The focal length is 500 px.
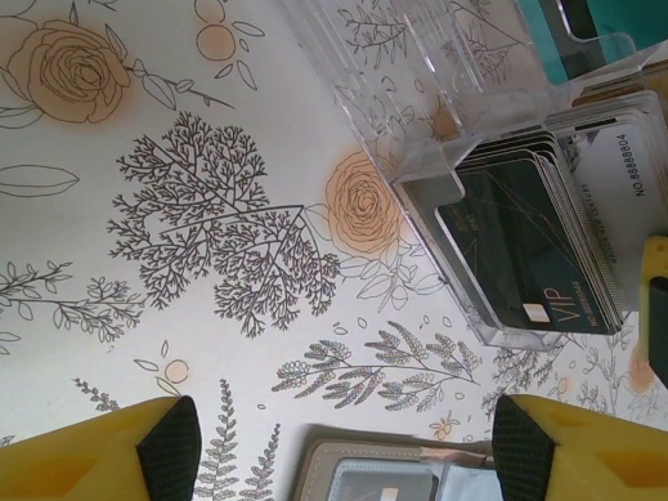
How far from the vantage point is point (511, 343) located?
0.823 ft

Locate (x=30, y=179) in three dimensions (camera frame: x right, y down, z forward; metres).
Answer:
(-0.079, -0.018, 0.129)

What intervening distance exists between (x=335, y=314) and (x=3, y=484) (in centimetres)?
13.1

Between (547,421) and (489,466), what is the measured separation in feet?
0.581

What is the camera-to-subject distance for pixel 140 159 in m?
0.144

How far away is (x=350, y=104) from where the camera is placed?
0.184 meters

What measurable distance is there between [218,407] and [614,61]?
0.574 ft

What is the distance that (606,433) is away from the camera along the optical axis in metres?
0.073

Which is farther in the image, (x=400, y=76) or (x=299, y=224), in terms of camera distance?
(x=400, y=76)

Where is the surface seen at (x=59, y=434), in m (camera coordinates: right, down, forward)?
(-0.041, 0.028, 0.076)

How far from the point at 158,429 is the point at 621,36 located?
17.5 centimetres

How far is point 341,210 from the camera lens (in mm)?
186

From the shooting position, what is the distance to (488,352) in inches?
9.51

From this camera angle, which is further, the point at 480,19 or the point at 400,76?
the point at 480,19

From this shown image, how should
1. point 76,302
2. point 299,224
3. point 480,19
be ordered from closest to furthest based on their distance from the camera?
point 76,302 < point 299,224 < point 480,19

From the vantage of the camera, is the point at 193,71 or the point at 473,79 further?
the point at 473,79

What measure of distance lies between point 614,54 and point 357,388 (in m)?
0.150

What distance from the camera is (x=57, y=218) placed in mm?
133

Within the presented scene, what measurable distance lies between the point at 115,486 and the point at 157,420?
1.6 centimetres

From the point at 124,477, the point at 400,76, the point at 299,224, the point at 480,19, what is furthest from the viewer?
the point at 480,19

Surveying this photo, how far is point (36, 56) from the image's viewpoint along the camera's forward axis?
12.7 cm

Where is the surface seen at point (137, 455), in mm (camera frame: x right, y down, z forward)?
(-27, 28, 70)

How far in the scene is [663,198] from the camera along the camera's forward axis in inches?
6.36
